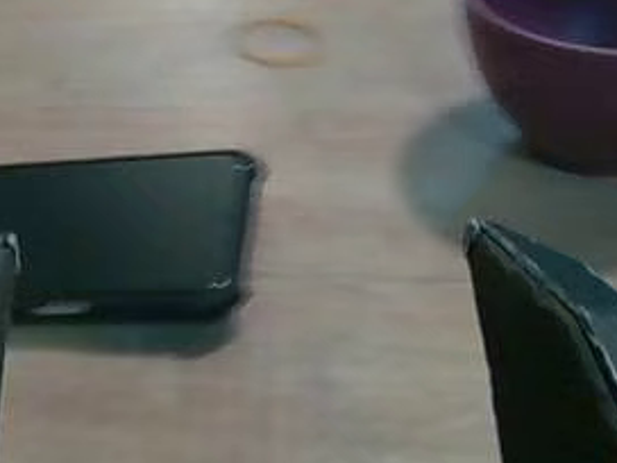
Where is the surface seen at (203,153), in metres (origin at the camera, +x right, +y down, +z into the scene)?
(-0.040, -0.030, 0.349)

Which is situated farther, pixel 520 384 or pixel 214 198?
pixel 214 198

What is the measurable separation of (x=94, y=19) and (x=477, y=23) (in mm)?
224

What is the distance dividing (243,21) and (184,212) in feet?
0.508

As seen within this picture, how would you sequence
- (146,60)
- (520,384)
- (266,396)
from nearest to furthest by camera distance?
(520,384) → (266,396) → (146,60)

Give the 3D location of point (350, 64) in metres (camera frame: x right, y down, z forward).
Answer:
(0.018, -0.075, 0.410)

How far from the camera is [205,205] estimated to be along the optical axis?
1.071 feet

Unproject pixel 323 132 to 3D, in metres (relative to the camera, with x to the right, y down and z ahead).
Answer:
(0.005, -0.041, 0.375)

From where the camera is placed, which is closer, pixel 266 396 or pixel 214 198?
pixel 266 396

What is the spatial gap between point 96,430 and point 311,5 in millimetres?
254

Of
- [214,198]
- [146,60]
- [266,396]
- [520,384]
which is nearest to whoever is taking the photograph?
[520,384]

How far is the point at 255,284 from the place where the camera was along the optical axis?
1.036 ft

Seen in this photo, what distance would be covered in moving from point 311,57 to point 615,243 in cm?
15.9

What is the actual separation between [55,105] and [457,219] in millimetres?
187

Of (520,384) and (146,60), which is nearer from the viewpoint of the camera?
(520,384)

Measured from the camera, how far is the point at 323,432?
27.3 centimetres

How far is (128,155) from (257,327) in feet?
0.358

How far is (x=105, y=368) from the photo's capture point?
0.957 ft

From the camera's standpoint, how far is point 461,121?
37.4 centimetres

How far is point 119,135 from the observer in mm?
385

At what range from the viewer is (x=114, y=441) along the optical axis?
27.2cm

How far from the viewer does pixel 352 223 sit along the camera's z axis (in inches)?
13.20

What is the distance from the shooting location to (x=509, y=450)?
10.4 centimetres
